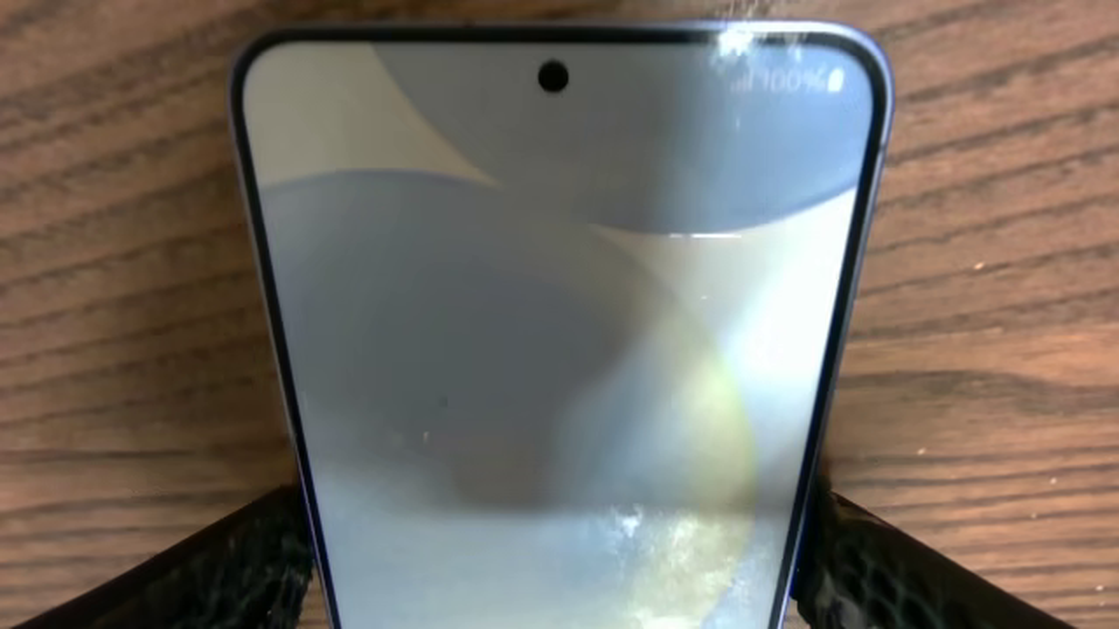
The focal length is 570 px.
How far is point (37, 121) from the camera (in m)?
0.07
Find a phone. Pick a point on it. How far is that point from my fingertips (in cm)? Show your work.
Where the fingertips would meet: at (554, 516), depth ≈ 9.5 cm
Phone: at (562, 201), depth ≈ 6.3 cm
Forward = object depth - fingertip depth = 6.3 - 9.5 = -3.2 cm
Right of the fingertips ≈ 0.1 cm
Down from the fingertips ≈ -4.6 cm
Distance = √(forward² + right² + down²) = √((-3.2)² + 0.1² + (-4.6)²) = 5.6 cm
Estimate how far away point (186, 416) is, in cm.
9.0
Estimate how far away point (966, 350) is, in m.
0.08
